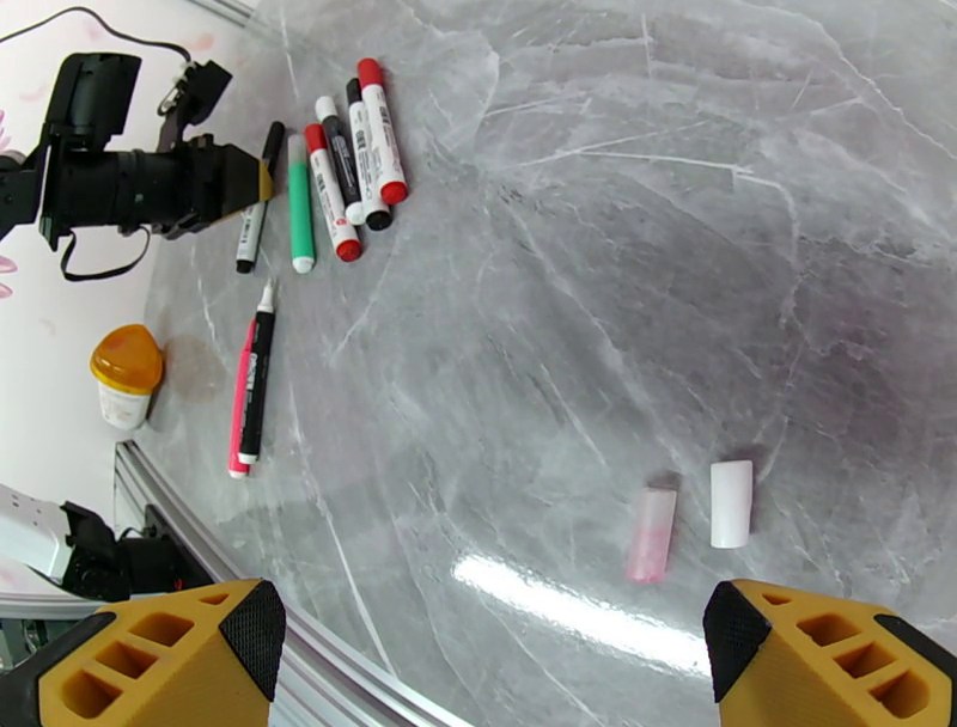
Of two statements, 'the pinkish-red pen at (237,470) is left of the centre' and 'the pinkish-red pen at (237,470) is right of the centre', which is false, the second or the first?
The second.

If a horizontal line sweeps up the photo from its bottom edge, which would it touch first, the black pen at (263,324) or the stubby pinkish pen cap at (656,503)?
The stubby pinkish pen cap.

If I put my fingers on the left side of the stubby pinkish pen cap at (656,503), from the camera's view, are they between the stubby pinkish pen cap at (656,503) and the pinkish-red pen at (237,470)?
Yes.

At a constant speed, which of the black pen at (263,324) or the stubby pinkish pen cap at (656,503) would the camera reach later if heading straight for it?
The black pen.

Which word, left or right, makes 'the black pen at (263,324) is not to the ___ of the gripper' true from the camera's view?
Right.

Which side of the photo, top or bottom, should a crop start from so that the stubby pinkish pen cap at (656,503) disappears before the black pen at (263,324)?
Bottom.

